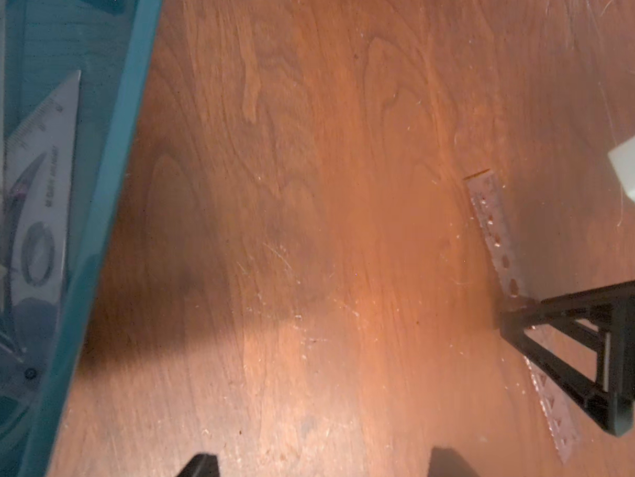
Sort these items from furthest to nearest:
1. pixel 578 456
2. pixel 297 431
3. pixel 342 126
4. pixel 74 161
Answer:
pixel 578 456
pixel 342 126
pixel 297 431
pixel 74 161

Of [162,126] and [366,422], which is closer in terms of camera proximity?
[162,126]

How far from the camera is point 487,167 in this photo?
24.3 cm

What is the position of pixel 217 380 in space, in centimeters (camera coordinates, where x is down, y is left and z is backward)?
(6.5, 4.9, -17.1)

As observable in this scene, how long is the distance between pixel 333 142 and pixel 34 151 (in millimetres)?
137

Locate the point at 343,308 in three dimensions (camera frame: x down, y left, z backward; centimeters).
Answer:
(3.8, -1.5, -19.7)

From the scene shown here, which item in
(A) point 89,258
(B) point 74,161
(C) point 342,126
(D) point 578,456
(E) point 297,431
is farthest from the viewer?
(D) point 578,456

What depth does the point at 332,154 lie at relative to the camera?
7.99 inches

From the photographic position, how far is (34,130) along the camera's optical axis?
152 millimetres

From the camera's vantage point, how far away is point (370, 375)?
19.9cm

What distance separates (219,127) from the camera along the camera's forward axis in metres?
0.18

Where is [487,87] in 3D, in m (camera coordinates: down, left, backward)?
(-0.099, -0.120, -0.250)

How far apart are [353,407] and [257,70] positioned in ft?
0.59

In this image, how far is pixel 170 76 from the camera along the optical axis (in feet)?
0.58

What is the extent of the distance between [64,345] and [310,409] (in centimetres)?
12.6

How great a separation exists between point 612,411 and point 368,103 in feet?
0.66

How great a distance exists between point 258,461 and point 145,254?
0.11 metres

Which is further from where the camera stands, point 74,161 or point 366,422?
point 366,422

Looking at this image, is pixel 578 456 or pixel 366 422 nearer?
pixel 366 422

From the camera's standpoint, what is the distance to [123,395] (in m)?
0.16

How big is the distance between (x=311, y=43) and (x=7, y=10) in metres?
0.14

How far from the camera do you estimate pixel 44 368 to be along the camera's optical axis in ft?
0.47

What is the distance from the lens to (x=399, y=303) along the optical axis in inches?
8.25
